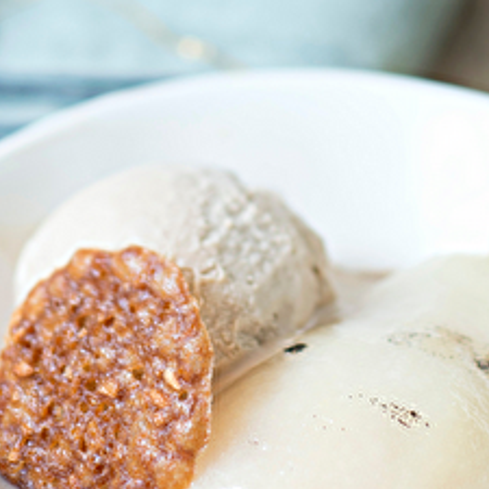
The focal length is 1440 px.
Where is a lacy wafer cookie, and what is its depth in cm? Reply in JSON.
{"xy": [103, 390], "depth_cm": 24.3}
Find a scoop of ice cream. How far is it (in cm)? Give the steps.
Pixel: (203, 242)
Endpoints: (57, 209), (331, 287)
Span in pixels = √((331 − 57)² + (287 − 209)²) = 285 px
Actual span ≈ 5.2 cm
Depth = focal length × actual span ÷ span in pixels = 1440 × 5.2 ÷ 285 = 26.3 cm
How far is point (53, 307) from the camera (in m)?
0.250
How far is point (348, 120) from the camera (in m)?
0.305
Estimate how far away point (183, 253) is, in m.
0.254
